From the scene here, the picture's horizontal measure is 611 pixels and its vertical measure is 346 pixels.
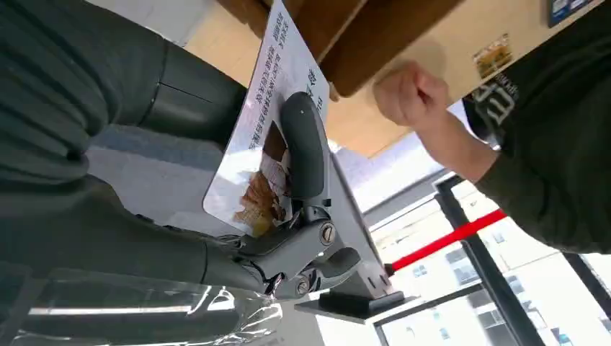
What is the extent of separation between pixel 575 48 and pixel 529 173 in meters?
0.251

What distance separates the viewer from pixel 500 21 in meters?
0.420

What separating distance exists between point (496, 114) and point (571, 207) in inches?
10.93

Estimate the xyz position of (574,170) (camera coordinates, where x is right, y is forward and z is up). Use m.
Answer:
(0.496, 0.570, 0.009)

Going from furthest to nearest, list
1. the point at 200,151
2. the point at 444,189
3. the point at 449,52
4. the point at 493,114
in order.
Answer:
the point at 444,189
the point at 200,151
the point at 493,114
the point at 449,52

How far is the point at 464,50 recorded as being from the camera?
0.446m

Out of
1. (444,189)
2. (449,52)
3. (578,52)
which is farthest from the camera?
(444,189)

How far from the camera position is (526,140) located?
0.663m

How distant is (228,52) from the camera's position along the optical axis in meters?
0.320

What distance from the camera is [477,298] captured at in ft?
8.532

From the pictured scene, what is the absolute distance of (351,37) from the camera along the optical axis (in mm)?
229

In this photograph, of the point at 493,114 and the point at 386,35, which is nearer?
the point at 386,35

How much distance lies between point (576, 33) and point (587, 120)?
0.175m

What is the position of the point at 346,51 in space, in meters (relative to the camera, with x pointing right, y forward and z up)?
(0.030, 0.231, 0.092)

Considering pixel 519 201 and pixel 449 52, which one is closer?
pixel 449 52

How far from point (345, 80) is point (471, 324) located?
3.049 m

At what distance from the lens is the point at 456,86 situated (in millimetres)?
519

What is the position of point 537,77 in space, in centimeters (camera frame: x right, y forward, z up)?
(48.7, 64.9, 20.6)

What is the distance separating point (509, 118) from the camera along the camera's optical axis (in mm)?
723

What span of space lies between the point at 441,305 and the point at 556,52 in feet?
8.807

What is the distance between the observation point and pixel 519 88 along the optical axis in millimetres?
689

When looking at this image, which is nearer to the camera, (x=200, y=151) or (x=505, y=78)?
(x=505, y=78)

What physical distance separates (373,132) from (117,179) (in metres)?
1.518
